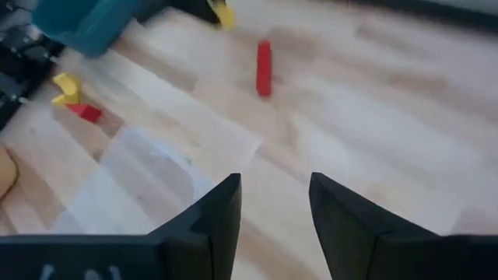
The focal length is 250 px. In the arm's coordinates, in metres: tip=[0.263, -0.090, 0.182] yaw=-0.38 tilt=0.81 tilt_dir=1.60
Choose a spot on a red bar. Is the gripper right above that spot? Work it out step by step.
Red bar: pixel (264, 68)
Spot straight below the gripper: (329, 218)
Gap right in the image: about -0.063 m
Gap up in the image: about 0.198 m
Image right, in the arm's axes = (cos(yaw), sin(yaw)) = (cos(-0.38), sin(-0.38)) = (0.929, -0.371)
Image up, in the arm's axes = (-sin(yaw), cos(yaw)) = (0.371, 0.929)
Move = gap right * image right + gap up * image up = -0.063 * (0.929, -0.371) + 0.198 * (0.371, 0.929) = (0.015, 0.207) m
Target = tip + move = (0.263, -0.090) + (0.015, 0.207) = (0.278, 0.117) m
Length of the move = sqrt(0.015^2 + 0.207^2) = 0.208 m
Lined up (within 0.02 m)? 0.208 >= 0.02, so no
